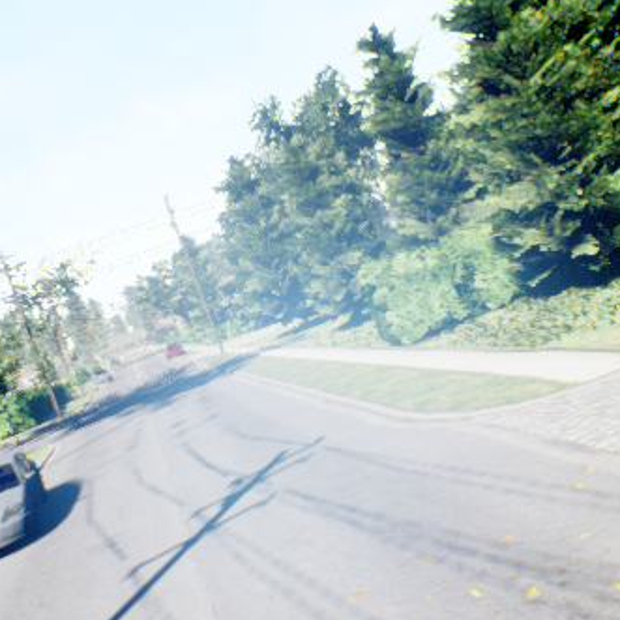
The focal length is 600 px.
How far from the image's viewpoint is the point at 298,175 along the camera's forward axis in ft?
98.5

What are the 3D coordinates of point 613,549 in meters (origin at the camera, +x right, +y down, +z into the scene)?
(2.53, 2.03, 5.52)

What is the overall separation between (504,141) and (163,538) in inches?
565

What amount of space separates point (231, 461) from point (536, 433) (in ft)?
21.3

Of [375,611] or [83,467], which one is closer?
[375,611]

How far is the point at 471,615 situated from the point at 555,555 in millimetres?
1024

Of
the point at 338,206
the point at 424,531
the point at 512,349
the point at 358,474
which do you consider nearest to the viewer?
the point at 424,531

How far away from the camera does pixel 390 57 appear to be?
26472 mm

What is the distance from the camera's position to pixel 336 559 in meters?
6.92

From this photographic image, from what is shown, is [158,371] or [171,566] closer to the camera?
[171,566]

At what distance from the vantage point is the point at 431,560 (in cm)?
625

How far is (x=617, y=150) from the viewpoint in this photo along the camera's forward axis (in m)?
25.0

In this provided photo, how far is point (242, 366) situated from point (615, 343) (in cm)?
2048

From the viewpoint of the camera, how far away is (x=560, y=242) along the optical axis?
57.6 feet

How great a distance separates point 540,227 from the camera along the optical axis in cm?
1775

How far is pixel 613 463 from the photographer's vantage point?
23.2ft

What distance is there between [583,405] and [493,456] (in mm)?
1672

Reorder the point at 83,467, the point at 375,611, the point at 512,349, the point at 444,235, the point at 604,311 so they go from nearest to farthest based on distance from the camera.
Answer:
the point at 375,611 < the point at 512,349 < the point at 604,311 < the point at 83,467 < the point at 444,235

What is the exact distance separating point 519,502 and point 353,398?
7.55 meters

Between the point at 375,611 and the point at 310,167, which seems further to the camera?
the point at 310,167

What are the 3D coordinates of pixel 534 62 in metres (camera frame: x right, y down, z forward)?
(6.09, -6.86, 17.38)

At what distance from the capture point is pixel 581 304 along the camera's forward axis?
16.1 metres

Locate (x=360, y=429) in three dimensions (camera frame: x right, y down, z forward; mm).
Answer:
(901, 2319, 11897)
